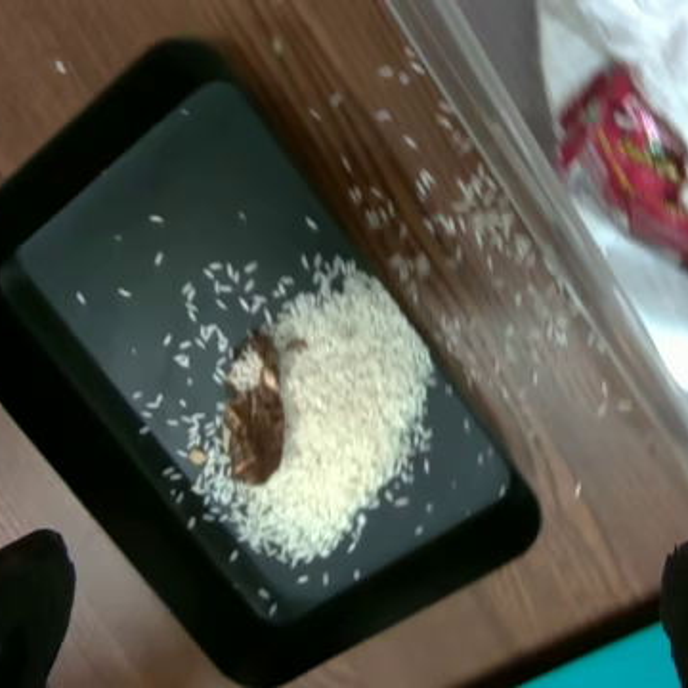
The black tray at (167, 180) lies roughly 9.9 inches from the fingertips.
